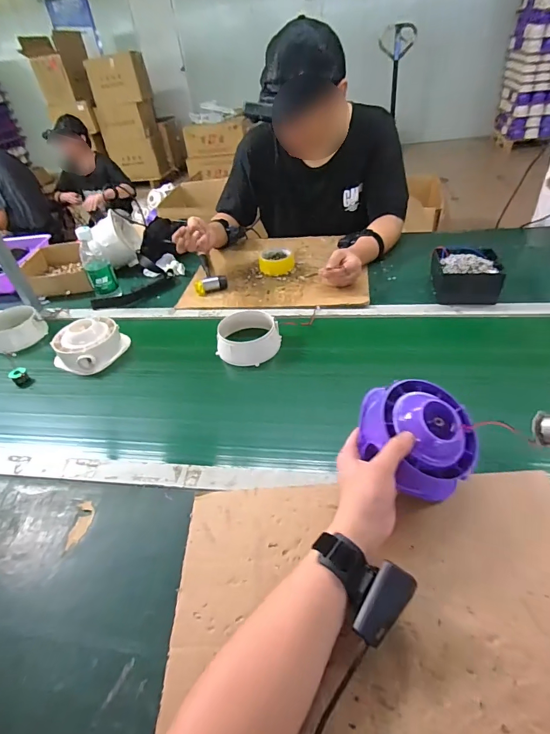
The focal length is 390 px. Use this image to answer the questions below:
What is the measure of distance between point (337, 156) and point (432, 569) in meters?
1.000

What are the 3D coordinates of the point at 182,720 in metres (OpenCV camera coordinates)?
(-0.068, 0.260, 0.287)

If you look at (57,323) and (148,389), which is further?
(57,323)

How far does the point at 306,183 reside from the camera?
1.117 meters

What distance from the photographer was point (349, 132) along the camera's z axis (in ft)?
3.303

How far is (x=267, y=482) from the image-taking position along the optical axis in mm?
536

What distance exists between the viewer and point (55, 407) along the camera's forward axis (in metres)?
0.737

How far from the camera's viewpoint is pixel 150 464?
58.7 centimetres

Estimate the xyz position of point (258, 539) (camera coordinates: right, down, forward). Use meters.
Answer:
(-0.021, 0.210, 0.474)

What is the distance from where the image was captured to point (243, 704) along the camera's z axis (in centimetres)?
30.2

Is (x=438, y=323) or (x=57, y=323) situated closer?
(x=438, y=323)

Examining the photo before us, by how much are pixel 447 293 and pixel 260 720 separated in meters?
0.776

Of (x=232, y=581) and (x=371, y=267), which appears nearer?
(x=232, y=581)

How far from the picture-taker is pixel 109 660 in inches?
15.64

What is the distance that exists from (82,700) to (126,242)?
1.016 meters

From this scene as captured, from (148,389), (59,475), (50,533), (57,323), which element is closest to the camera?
(50,533)

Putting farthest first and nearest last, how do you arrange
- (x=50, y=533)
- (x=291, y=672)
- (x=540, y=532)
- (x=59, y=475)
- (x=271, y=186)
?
(x=271, y=186) > (x=59, y=475) > (x=50, y=533) > (x=540, y=532) > (x=291, y=672)

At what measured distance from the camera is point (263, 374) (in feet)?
2.672

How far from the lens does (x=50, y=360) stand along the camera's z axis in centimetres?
83.5

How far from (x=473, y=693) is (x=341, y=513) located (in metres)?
0.182

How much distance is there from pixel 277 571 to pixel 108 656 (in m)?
0.192

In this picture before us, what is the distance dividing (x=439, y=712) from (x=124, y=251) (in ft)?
3.666

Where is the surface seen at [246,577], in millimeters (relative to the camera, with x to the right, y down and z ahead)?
(-33, 237, 440)
